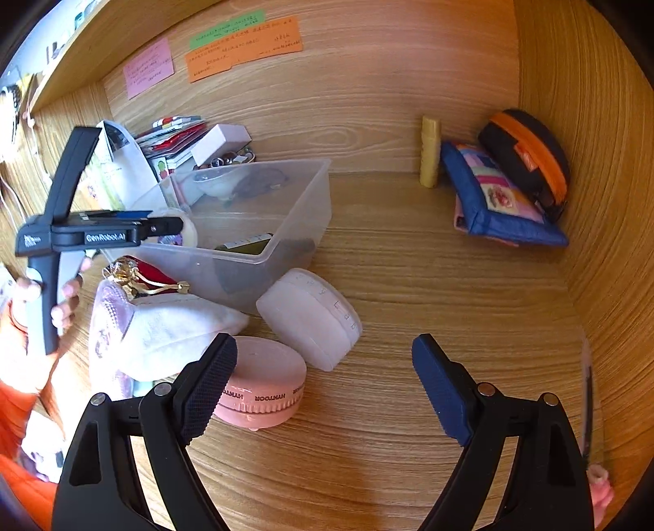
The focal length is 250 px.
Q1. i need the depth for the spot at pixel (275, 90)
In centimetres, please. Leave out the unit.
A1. 30.7

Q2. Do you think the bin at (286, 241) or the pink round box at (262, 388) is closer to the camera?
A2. pink round box

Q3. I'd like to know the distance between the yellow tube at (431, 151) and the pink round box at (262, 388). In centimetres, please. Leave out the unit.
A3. 32.0

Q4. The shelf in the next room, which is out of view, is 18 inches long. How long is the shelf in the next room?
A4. The shelf in the next room is 18 inches long.

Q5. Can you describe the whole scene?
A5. A wide-angle view shows a wooden surface with wood-grain panels behind it, where sticky notes are stuck up above a clear plastic bin. Two round containers and a white drawstring pouch sit near the bin, with a yellow tube and zipped pouches toward the back right. Black gripper jaws frame the bottom, and a hand holds a black device at the left.

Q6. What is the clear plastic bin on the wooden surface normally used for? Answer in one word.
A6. Storage

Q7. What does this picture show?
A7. A gripper's black jaws reach toward a wooden surface holding round containers, pouches and a clear plastic bin, while a person holds another device on the left.

